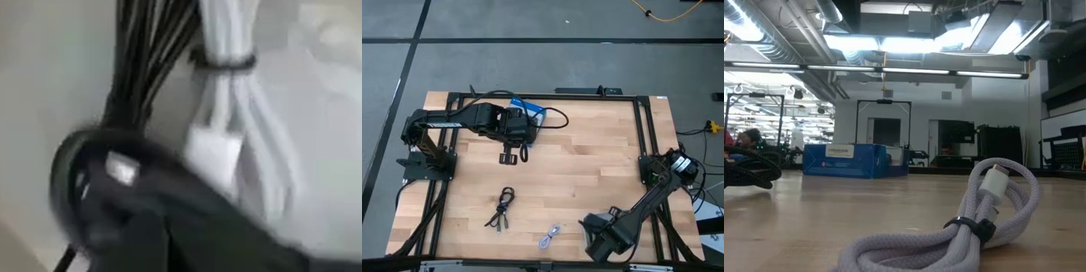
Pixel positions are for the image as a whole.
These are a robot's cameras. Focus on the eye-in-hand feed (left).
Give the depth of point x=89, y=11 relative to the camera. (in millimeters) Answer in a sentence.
The scene depth at point x=89, y=11 is 164 mm.
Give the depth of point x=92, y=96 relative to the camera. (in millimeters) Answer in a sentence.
The scene depth at point x=92, y=96 is 173 mm.
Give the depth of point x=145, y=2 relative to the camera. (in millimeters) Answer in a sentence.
The scene depth at point x=145, y=2 is 144 mm.
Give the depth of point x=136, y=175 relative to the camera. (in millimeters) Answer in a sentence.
The scene depth at point x=136, y=175 is 145 mm.
